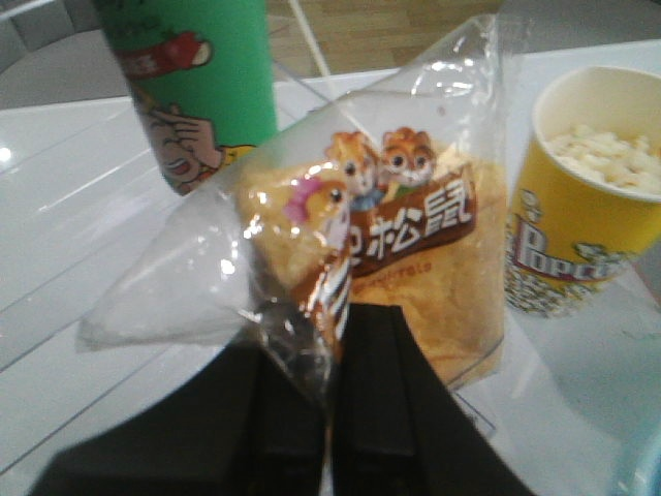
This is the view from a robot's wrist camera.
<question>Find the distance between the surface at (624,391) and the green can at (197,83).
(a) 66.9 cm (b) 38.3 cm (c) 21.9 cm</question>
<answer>b</answer>
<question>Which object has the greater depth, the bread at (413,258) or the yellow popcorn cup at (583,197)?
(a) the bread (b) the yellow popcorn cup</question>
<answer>b</answer>
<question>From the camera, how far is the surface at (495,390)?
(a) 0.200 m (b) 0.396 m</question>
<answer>b</answer>
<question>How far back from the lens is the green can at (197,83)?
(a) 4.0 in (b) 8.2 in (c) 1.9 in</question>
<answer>b</answer>
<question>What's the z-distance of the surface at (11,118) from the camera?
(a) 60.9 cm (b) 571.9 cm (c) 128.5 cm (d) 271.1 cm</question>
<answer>a</answer>
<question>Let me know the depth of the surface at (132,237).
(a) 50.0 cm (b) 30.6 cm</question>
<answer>a</answer>
